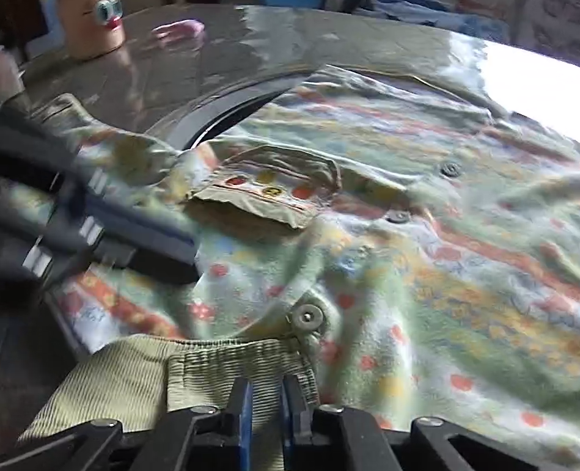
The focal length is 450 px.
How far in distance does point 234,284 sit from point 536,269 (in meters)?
0.158

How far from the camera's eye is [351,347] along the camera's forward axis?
0.179 meters

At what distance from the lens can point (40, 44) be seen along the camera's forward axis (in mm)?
3731

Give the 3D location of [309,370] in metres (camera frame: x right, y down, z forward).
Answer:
(0.008, 0.053, 0.175)

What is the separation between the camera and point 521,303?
0.198 m

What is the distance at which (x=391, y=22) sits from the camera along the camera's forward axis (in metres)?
0.566

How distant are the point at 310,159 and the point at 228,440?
0.763 feet

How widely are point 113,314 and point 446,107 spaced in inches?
11.84

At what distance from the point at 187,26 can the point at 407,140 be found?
1.228 ft

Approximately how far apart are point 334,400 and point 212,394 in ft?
0.153

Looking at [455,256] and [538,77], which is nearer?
[455,256]

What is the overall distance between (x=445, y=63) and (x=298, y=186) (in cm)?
27.6

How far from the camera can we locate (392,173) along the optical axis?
0.944ft

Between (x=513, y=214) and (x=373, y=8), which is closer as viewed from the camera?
(x=513, y=214)

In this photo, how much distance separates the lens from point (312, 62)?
1.476ft

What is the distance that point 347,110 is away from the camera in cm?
36.3

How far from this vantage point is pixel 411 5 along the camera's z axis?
1496mm

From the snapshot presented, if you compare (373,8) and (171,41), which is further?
(373,8)

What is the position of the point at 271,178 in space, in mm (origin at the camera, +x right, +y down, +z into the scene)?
(-12, -36, 290)

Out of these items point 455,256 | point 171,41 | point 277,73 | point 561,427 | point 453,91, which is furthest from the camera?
point 171,41

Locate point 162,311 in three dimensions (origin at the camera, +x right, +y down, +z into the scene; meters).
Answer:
(-0.061, 0.036, 0.210)

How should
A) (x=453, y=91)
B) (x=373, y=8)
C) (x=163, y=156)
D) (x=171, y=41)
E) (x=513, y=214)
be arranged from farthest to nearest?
(x=373, y=8)
(x=171, y=41)
(x=453, y=91)
(x=163, y=156)
(x=513, y=214)

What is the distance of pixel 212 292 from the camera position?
0.713ft
